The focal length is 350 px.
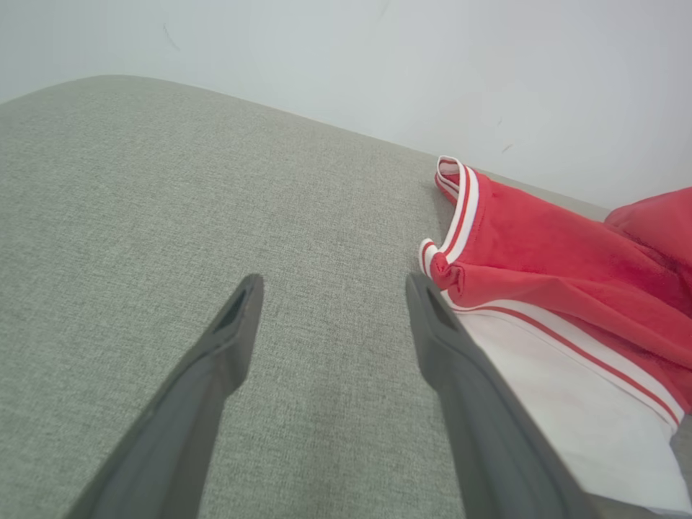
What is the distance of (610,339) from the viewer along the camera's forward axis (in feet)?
0.693

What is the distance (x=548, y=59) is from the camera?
54.8cm

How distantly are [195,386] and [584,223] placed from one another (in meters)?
0.286

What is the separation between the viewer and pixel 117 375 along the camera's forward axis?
0.487ft

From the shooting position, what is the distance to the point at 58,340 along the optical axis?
0.496ft

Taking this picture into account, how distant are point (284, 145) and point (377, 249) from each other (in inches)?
6.31

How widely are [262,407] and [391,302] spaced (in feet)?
0.321

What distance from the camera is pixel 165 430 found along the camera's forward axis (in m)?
0.060

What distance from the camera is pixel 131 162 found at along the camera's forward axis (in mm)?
254

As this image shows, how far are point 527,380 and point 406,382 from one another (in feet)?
0.238

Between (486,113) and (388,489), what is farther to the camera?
(486,113)

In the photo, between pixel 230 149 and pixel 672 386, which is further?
pixel 230 149

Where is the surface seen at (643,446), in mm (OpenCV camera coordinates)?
(152, 95, 172)

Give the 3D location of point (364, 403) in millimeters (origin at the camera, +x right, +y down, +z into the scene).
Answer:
(9, 70, 168)

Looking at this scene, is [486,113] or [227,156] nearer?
[227,156]

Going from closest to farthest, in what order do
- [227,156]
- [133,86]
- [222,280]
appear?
[222,280]
[227,156]
[133,86]

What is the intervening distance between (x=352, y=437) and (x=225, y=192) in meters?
0.185

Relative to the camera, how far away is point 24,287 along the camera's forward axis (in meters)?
0.163

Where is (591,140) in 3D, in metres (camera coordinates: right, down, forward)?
(0.421, -0.204, 0.611)

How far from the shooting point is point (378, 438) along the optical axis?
0.159 meters

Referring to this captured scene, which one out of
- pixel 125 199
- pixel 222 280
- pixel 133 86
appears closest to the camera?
pixel 222 280

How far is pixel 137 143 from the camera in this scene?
278 mm

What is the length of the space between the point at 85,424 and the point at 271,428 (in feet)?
0.253
